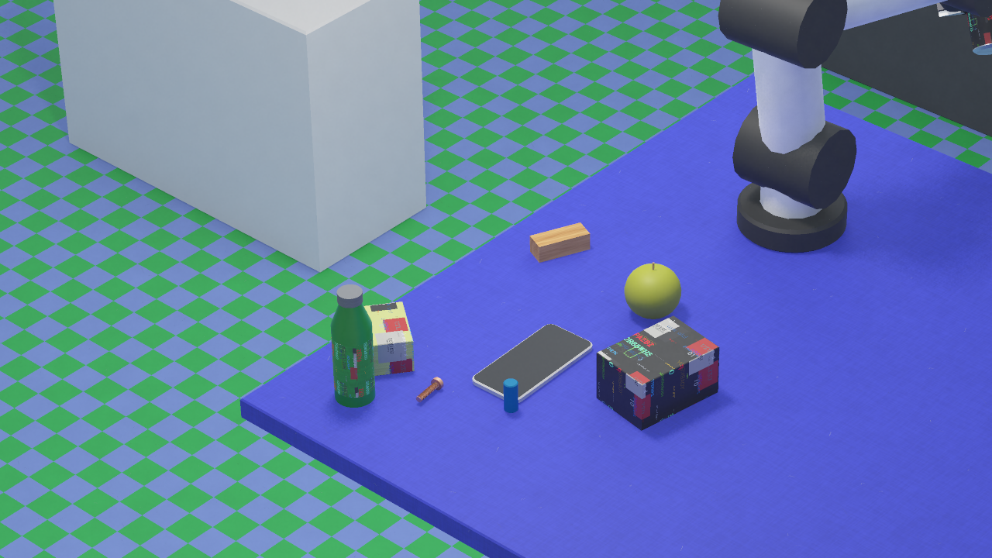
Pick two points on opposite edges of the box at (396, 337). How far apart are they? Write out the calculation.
Actual size ~ 4.6 cm
Edge pixels: (373, 341), (411, 335)
Size in the image = sqrt((411 - 373)**2 + (341 - 335)**2) = 38 px
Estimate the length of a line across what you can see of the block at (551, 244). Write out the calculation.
Actual size ~ 7.8 cm
Edge pixels: (530, 250), (589, 234)
Size in the image = sqrt((589 - 530)**2 + (250 - 234)**2) = 61 px
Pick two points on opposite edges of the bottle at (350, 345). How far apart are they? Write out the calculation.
Actual size ~ 4.8 cm
Edge pixels: (331, 347), (372, 344)
Size in the image = sqrt((372 - 331)**2 + (347 - 344)**2) = 41 px
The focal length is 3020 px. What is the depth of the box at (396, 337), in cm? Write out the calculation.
Distance from the camera = focal length * actual size / size in the image = 3020 * 4.6 / 38 = 365.6 cm
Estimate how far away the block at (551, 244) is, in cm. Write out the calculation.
Distance from the camera = focal length * actual size / size in the image = 3020 * 7.8 / 61 = 386.2 cm
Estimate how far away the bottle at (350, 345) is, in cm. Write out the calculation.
Distance from the camera = focal length * actual size / size in the image = 3020 * 4.8 / 41 = 353.6 cm
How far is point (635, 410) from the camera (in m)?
3.531
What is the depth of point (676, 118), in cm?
566.2
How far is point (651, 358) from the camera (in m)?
3.543
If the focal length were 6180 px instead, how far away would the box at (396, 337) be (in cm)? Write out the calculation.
Distance from the camera = focal length * actual size / size in the image = 6180 * 4.6 / 38 = 748.1 cm
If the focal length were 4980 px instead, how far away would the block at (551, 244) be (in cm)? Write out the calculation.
Distance from the camera = focal length * actual size / size in the image = 4980 * 7.8 / 61 = 636.8 cm
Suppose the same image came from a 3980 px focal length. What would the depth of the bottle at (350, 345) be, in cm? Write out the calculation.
Distance from the camera = focal length * actual size / size in the image = 3980 * 4.8 / 41 = 466.0 cm
